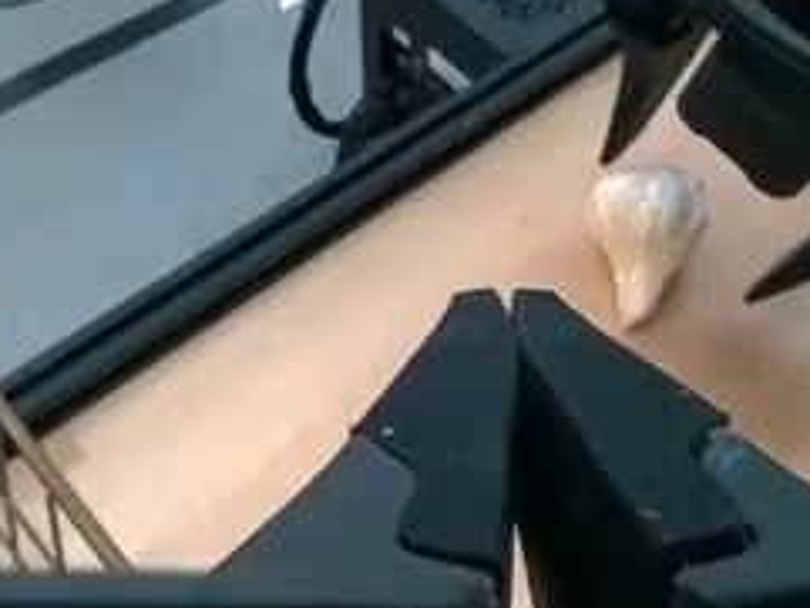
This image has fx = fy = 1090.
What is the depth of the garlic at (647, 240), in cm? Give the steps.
True size ≈ 4.6 cm
Edge pixels: (605, 255), (707, 219)
Size in pixels = √((707 − 605)² + (255 − 219)²) = 108 px
Depth = focal length × true size / size in pixels = 1090 × 4.6 / 108 = 46.4 cm
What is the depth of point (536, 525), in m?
0.088
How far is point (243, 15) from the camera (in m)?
1.945
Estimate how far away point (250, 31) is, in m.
1.906
